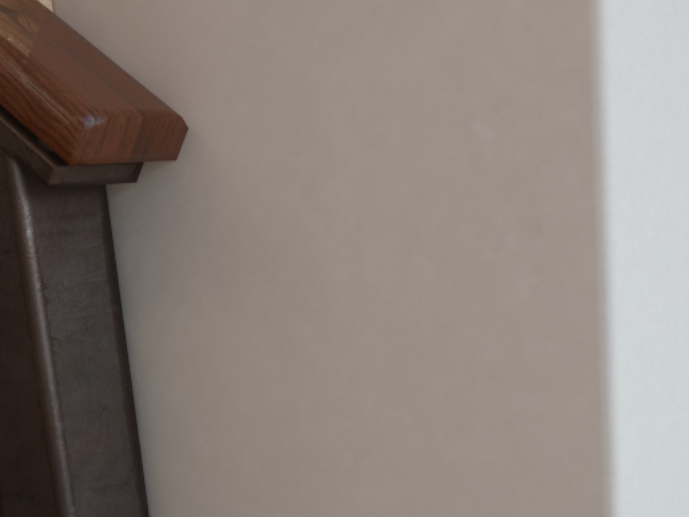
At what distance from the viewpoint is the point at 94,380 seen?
2.95ft

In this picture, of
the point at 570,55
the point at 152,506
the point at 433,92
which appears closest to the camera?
the point at 570,55

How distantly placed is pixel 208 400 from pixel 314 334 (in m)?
0.12

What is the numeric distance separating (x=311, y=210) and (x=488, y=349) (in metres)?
0.16

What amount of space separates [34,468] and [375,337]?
0.29 m

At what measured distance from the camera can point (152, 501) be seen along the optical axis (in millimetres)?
944

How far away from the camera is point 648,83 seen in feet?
2.45

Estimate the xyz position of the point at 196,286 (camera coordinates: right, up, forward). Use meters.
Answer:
(-0.11, -0.02, 0.89)

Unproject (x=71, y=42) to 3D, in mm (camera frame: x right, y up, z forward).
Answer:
(-202, 156, 900)

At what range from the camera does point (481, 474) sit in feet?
2.50

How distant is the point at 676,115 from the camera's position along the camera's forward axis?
0.78 m

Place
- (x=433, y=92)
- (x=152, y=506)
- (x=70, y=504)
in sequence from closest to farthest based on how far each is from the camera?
1. (x=433, y=92)
2. (x=70, y=504)
3. (x=152, y=506)

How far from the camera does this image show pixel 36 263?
86cm

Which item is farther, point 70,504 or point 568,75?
point 70,504

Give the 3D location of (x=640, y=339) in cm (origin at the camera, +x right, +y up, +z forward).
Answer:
(18, -5, 74)

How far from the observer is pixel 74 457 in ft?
2.88

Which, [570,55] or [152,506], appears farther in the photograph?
[152,506]

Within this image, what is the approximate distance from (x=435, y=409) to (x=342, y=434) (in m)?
0.08

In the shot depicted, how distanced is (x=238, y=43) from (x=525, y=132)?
23 cm

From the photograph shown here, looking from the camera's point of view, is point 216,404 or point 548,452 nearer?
point 548,452

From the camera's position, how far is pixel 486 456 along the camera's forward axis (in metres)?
0.76

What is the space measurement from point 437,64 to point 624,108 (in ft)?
0.38

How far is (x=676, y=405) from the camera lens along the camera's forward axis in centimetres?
79
